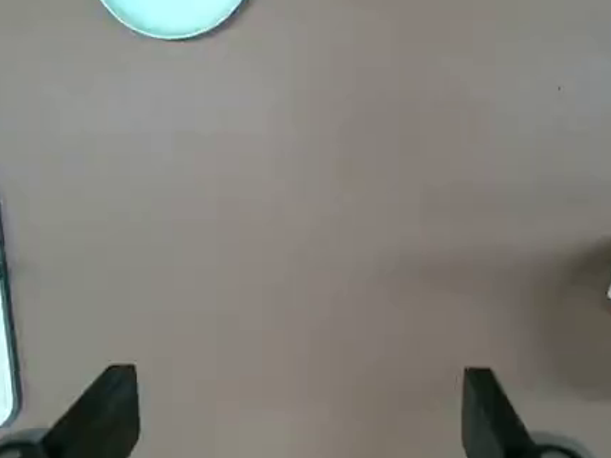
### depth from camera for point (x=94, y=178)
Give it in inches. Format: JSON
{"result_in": 25.5}

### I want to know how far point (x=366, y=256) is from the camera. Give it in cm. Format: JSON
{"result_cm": 64.0}

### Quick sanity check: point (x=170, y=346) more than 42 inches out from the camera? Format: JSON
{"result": false}

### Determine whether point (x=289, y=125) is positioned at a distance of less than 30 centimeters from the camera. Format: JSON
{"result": false}

